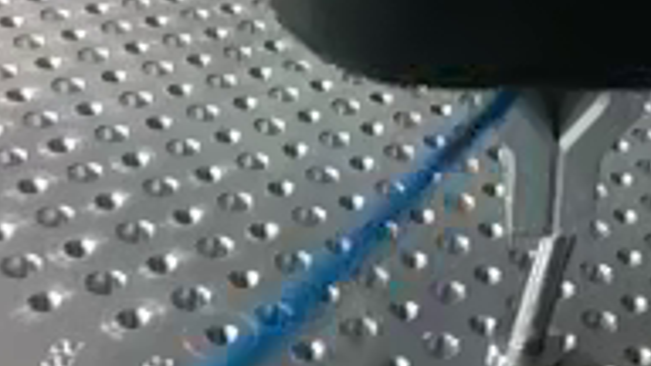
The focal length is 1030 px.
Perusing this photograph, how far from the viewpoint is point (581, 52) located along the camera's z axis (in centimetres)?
8.7

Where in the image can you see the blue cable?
(249, 357)

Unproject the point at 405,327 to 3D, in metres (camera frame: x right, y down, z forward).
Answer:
(0.019, 0.035, 0.249)

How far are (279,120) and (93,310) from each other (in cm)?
9.7

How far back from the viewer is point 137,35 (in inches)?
13.81

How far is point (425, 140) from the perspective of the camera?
12.61 inches

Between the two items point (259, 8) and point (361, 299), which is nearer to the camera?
point (361, 299)

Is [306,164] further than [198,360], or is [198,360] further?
[306,164]

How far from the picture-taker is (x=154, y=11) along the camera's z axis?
36.5 cm

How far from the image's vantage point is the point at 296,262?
0.880 feet

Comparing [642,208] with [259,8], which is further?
[259,8]

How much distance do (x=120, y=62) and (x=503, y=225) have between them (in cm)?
13.3

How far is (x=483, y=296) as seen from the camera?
0.859 ft

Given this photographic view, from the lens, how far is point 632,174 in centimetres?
31.7

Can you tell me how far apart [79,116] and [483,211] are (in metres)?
0.119

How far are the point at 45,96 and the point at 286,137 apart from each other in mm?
70

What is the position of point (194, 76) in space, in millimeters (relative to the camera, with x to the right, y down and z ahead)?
(-41, -34, 335)

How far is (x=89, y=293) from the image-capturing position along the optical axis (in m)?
0.249
